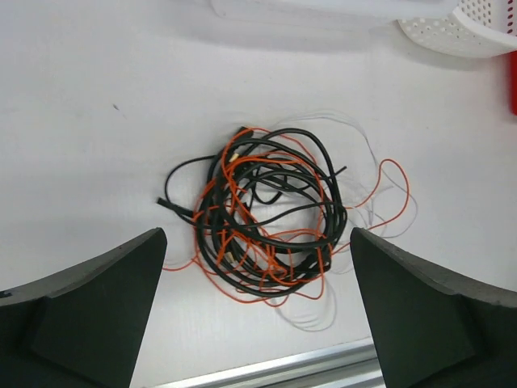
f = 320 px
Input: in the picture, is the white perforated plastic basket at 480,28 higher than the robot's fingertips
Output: yes
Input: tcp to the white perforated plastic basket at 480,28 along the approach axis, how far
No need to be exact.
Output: 28 centimetres
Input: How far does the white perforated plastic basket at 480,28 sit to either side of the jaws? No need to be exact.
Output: 24 centimetres right
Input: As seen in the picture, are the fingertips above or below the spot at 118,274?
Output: above
